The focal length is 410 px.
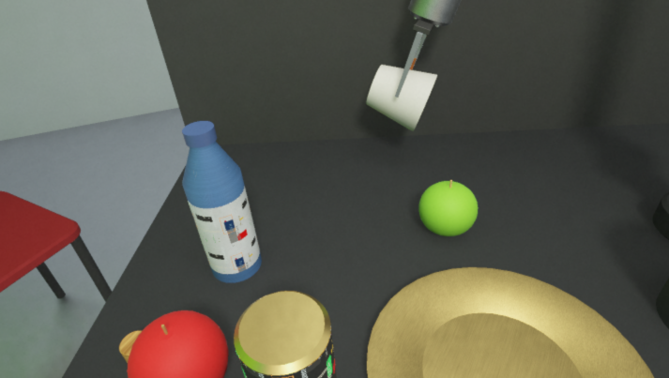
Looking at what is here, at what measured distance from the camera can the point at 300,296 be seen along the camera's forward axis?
0.294 meters

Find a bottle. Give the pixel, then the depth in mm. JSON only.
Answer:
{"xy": [220, 205], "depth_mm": 407}

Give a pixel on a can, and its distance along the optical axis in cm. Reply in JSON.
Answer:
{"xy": [288, 355], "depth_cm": 25.8}

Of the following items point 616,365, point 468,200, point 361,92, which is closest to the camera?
point 616,365

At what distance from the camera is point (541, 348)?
380mm

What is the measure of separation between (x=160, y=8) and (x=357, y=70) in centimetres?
31.1

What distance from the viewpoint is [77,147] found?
2.390m

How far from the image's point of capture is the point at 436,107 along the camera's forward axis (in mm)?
691

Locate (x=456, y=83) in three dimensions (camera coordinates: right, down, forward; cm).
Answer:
(19.5, -16.9, 66.7)

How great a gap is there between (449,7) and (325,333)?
41.4cm

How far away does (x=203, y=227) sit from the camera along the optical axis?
0.425m

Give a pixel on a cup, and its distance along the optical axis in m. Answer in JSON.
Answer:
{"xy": [407, 97], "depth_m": 0.553}

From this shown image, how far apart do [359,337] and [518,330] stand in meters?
0.150

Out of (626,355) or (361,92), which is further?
(361,92)

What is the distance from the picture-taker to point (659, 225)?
491 mm

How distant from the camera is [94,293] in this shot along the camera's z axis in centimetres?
146.0

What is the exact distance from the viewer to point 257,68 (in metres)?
0.657

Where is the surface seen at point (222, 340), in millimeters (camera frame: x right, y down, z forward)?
(-97, 131, 353)

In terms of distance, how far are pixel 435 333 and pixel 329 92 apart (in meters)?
0.423
